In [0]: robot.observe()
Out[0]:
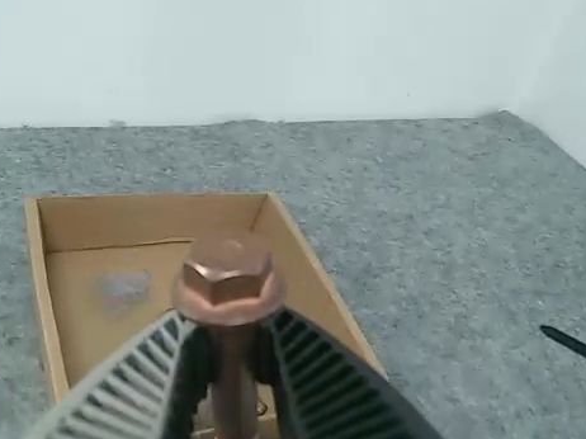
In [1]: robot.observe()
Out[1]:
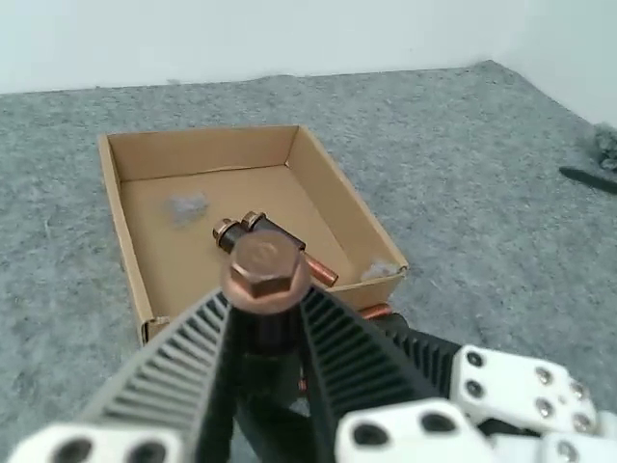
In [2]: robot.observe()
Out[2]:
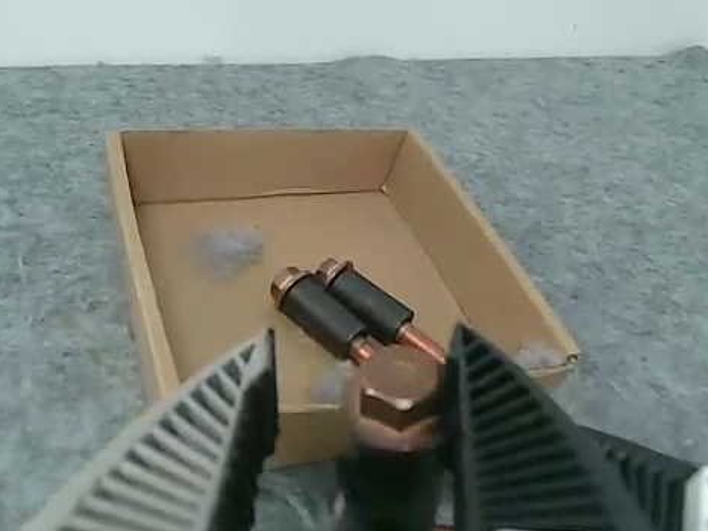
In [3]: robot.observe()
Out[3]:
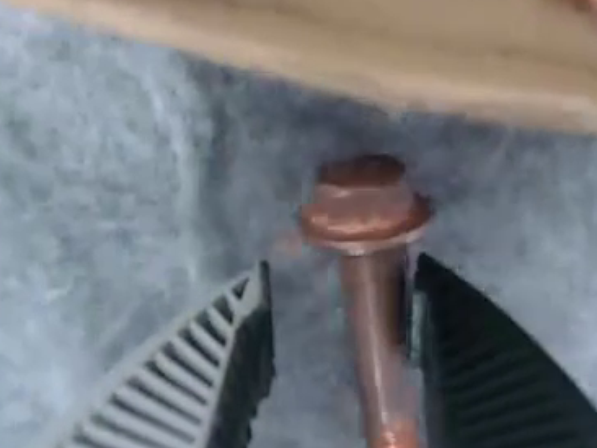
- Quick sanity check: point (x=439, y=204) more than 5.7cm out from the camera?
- Yes.
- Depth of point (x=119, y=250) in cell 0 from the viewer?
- Relative to the camera, point (x=119, y=250) in cell 0 sits at a depth of 34.3cm.
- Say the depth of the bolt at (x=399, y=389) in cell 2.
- The bolt at (x=399, y=389) in cell 2 is at a depth of 11.1cm.
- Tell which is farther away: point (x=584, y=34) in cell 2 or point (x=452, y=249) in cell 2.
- Of point (x=584, y=34) in cell 2 and point (x=452, y=249) in cell 2, the camera is farther from point (x=584, y=34) in cell 2.
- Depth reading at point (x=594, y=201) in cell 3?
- In camera coordinates, point (x=594, y=201) in cell 3 has a depth of 12.3cm.
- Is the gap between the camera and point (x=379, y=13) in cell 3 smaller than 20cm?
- Yes.
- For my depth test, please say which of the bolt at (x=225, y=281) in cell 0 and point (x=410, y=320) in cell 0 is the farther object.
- Of the bolt at (x=225, y=281) in cell 0 and point (x=410, y=320) in cell 0, the one with the larger depth is point (x=410, y=320) in cell 0.
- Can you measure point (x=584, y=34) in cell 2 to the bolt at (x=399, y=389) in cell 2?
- The vector from point (x=584, y=34) in cell 2 to the bolt at (x=399, y=389) in cell 2 has a length of 55.2cm.
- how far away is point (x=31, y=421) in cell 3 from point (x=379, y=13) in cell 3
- Point (x=379, y=13) in cell 3 and point (x=31, y=421) in cell 3 sit about 8.7cm from each other.
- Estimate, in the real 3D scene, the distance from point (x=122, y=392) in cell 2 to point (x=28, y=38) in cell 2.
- Taking depth into account, point (x=122, y=392) in cell 2 and point (x=28, y=38) in cell 2 are 24.9cm apart.
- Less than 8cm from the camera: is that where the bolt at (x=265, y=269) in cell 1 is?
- No.
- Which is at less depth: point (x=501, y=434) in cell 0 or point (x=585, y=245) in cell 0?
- Between point (x=501, y=434) in cell 0 and point (x=585, y=245) in cell 0, the one that comes first in depth is point (x=501, y=434) in cell 0.
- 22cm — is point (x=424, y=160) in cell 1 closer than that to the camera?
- No.
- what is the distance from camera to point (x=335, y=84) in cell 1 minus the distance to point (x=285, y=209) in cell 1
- The camera's distance to point (x=335, y=84) in cell 1 is greater than its distance to point (x=285, y=209) in cell 1 by 18.1cm.
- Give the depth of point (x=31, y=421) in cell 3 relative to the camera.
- Point (x=31, y=421) in cell 3 lies at roughly 12.5cm from the camera.
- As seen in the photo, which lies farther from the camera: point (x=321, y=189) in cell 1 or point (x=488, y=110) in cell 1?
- Between point (x=321, y=189) in cell 1 and point (x=488, y=110) in cell 1, the object deeper in the scene is point (x=488, y=110) in cell 1.
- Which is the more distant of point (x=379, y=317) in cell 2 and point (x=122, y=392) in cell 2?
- Seen from the camera, of point (x=379, y=317) in cell 2 and point (x=122, y=392) in cell 2 the further one is point (x=379, y=317) in cell 2.
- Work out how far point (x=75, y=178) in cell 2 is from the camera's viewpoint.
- Relative to the camera, point (x=75, y=178) in cell 2 sits at a depth of 32.8cm.
